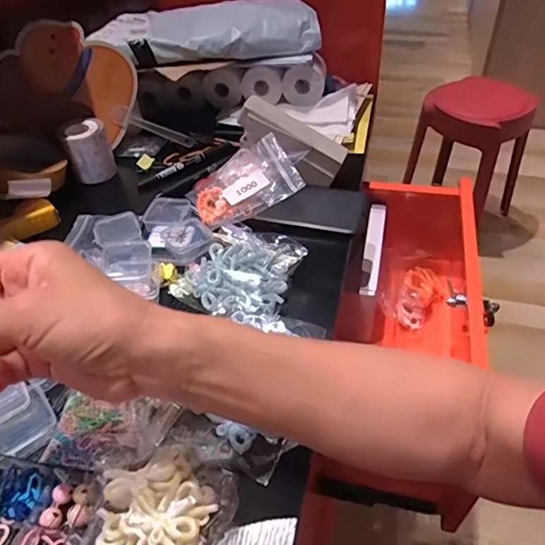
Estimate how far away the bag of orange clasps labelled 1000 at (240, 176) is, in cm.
52.4
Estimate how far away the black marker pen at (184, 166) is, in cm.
60.6
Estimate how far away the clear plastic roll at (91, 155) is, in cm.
59.0
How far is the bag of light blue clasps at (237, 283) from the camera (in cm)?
44.6
